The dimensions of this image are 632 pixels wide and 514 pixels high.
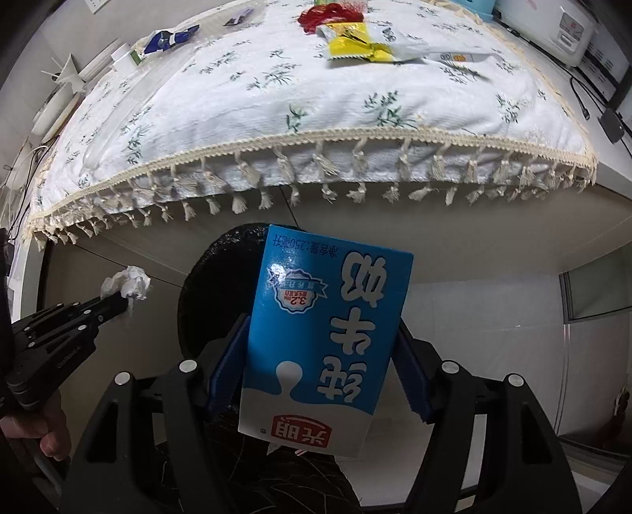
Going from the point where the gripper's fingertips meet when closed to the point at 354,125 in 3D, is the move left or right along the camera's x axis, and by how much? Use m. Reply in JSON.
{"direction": "right", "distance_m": 0.020}

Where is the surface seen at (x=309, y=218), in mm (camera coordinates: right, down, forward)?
(-17, -55, 340)

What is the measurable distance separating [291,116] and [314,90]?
2.4 cm

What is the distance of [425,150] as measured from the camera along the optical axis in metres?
0.15

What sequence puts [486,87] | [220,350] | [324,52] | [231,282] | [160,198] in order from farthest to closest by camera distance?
1. [231,282]
2. [160,198]
3. [324,52]
4. [486,87]
5. [220,350]

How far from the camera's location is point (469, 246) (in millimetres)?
442

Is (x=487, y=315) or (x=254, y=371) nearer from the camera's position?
(x=254, y=371)

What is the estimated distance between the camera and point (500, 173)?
0.16 meters

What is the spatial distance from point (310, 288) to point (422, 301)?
904mm

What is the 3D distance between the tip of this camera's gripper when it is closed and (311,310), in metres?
0.03

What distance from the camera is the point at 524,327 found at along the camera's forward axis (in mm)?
807

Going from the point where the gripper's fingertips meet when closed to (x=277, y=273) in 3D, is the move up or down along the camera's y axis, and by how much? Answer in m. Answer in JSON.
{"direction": "up", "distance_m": 0.030}

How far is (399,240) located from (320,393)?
0.36 metres

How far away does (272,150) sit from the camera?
0.533ft

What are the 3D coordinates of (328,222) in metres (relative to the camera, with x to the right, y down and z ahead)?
(0.009, -0.051, 0.347)

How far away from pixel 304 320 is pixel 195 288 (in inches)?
12.45

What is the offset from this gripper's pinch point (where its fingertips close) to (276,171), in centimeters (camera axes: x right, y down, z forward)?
(-3.9, -10.7, 6.1)

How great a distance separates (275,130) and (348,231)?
0.24 meters

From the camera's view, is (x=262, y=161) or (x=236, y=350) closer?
(x=236, y=350)

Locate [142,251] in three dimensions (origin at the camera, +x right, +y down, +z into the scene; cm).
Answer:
(-43.9, -1.5, 47.7)

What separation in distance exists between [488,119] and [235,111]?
17.9 centimetres

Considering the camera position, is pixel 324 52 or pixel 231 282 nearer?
pixel 324 52

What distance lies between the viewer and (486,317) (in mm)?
850

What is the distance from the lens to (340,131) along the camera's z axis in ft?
0.48

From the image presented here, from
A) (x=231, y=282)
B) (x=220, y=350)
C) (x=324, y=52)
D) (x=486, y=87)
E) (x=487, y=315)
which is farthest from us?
(x=487, y=315)

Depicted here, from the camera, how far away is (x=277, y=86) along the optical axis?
0.14m

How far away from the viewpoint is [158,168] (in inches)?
6.39
